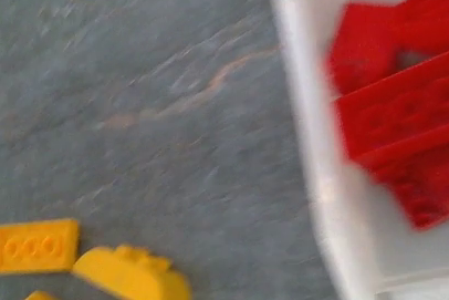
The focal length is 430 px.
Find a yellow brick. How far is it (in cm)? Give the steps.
Location: (38, 246)
Edge pixels: (32, 222), (35, 272)
Size in pixels = √((35 - 32)² + (272 - 222)²) = 50 px
Physical size ≈ 3.4 cm
Depth = focal length × physical size / size in pixels = 430 × 3.4 / 50 = 29.2 cm
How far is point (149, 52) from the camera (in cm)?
31.0
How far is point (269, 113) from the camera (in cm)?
26.5
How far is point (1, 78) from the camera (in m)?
0.359
